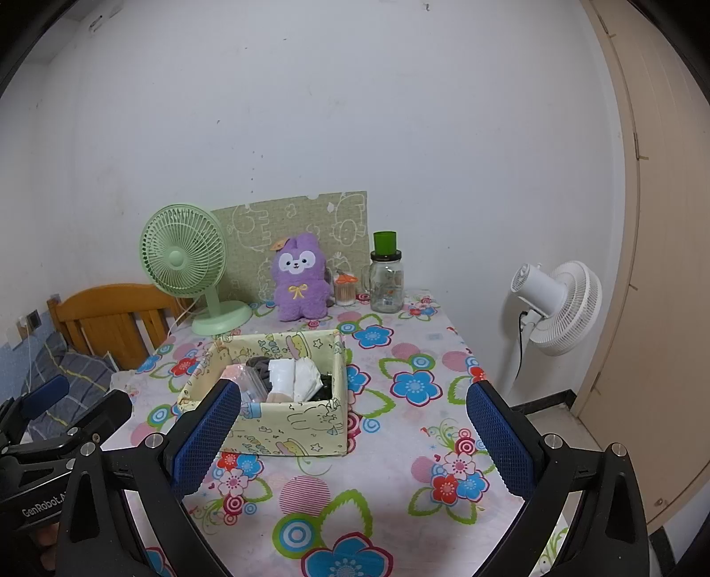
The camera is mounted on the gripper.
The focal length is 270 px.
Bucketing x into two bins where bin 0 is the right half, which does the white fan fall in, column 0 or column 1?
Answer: Column 0.
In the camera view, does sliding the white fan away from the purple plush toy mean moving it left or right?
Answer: Right.
